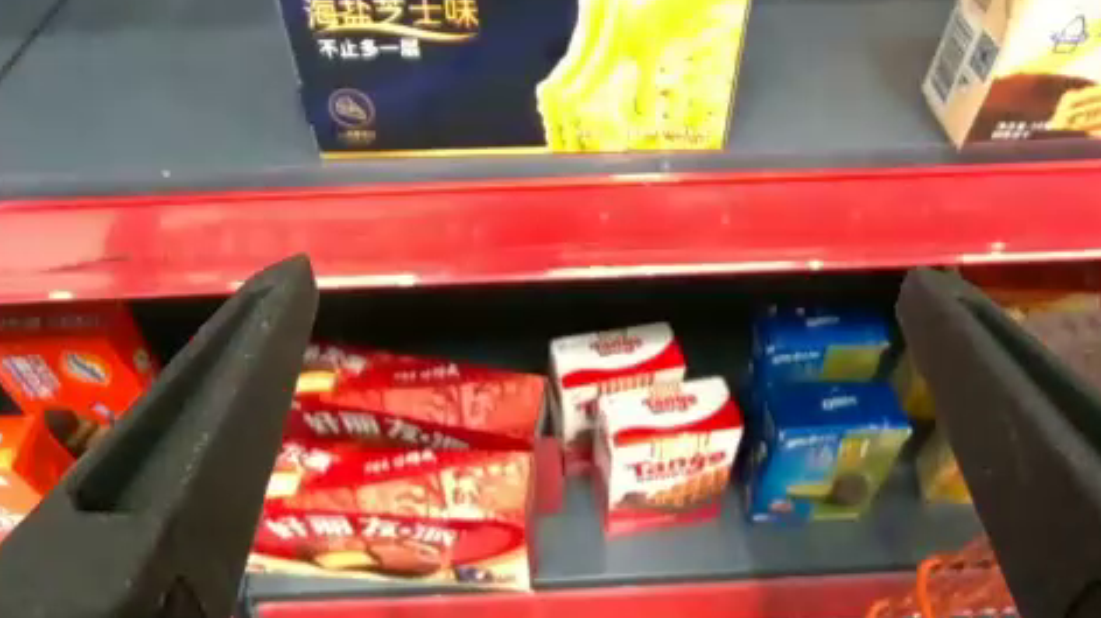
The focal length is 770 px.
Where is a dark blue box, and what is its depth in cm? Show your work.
Location: (505, 17)
Edges: (285, 22), (745, 22)
Span in the image = 745 − 285 = 460 px
True span ≈ 16.5 cm
Depth = focal length × true span ÷ span in the image = 770 × 16.5 ÷ 460 = 27.6 cm
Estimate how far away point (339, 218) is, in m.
0.31
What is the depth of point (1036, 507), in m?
0.09
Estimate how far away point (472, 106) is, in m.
0.29
